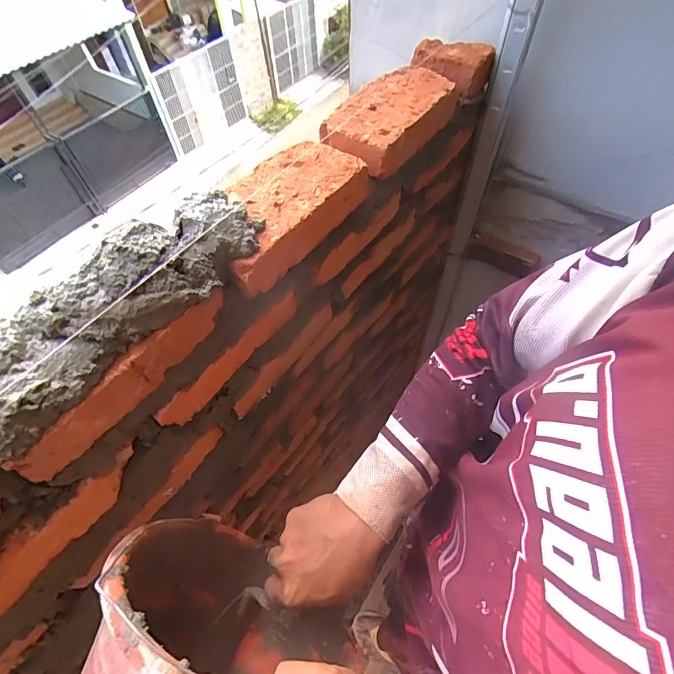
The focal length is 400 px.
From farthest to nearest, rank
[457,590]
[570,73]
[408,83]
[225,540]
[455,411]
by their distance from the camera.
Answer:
[570,73], [408,83], [225,540], [455,411], [457,590]

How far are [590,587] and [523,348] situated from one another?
0.629 ft

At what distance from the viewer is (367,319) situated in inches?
28.36

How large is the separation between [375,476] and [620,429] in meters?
0.211

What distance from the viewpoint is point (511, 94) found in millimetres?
638

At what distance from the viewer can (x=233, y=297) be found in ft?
1.271

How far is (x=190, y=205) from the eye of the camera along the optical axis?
14.09 inches

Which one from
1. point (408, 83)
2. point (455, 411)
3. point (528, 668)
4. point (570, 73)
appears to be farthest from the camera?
point (570, 73)

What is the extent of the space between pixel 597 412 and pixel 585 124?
2.431ft

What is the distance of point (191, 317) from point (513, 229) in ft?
2.378

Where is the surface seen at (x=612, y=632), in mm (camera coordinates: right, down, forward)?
(115, 123, 168)

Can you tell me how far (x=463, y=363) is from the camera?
375 mm

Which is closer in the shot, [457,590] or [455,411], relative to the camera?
[457,590]

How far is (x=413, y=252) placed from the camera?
78.8 cm

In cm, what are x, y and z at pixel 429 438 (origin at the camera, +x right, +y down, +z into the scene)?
(8.3, 9.1, 36.3)

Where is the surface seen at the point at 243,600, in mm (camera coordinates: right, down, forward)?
(-99, 279, 426)

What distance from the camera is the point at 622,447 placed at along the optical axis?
0.613 ft

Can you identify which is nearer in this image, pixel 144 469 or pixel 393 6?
pixel 144 469

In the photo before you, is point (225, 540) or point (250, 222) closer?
point (250, 222)

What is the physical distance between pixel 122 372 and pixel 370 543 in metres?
0.245

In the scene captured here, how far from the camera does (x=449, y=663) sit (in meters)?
0.311

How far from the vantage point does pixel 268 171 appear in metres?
0.435

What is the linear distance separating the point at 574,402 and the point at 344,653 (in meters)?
0.351
